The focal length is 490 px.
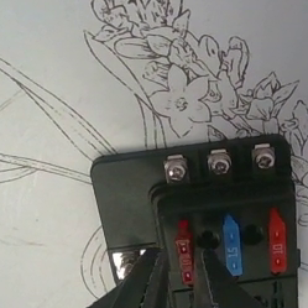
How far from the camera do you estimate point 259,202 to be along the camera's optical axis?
160 mm

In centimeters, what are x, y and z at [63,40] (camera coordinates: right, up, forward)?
(-2.8, 3.6, 16.1)

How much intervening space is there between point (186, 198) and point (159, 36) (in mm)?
53

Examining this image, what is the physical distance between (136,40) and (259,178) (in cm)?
6.1

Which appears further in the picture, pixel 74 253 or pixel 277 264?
pixel 74 253

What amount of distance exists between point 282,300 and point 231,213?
44 millimetres

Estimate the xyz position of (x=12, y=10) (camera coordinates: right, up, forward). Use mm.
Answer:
(-43, 44, 158)

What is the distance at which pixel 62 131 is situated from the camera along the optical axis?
0.17 metres

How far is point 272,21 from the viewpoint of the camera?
0.16 m

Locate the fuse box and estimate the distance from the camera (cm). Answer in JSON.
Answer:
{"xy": [214, 210], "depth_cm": 16.0}

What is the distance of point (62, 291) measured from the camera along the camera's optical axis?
195 mm

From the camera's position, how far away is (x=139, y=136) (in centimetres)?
17.2

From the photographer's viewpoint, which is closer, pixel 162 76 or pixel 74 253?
pixel 162 76

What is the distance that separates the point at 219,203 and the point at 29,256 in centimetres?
8.0

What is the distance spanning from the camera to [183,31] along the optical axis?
159 millimetres

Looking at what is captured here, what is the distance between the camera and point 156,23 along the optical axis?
0.519ft

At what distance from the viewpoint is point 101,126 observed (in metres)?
0.17
